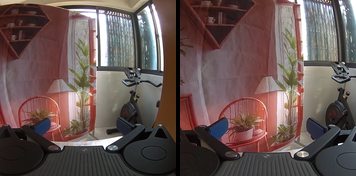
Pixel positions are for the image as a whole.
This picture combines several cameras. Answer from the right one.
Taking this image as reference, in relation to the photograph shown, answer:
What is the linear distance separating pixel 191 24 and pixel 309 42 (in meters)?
1.61

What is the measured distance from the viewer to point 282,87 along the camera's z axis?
1.03 meters

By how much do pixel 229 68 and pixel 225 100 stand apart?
19.9 centimetres

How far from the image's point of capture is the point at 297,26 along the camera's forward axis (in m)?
1.08

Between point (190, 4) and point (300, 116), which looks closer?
point (190, 4)

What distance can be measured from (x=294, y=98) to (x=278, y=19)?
735 millimetres

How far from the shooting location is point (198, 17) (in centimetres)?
54.2

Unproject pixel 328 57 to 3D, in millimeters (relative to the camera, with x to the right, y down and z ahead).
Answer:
(968, -489, 1718)

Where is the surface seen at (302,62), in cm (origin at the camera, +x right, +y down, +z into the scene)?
(34.6, -26.0, 116.8)

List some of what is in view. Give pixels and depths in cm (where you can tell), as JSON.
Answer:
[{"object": "window", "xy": [334, 28]}, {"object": "printed backdrop", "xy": [236, 61], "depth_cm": 74.5}]

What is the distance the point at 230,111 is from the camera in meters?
0.76

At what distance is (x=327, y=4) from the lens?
1548 mm

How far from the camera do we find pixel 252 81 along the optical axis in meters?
0.84

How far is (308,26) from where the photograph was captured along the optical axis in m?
1.64

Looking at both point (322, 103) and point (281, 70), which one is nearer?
point (281, 70)

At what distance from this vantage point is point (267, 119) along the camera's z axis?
0.97 m

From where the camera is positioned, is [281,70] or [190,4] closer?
[190,4]

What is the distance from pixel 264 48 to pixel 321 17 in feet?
4.80
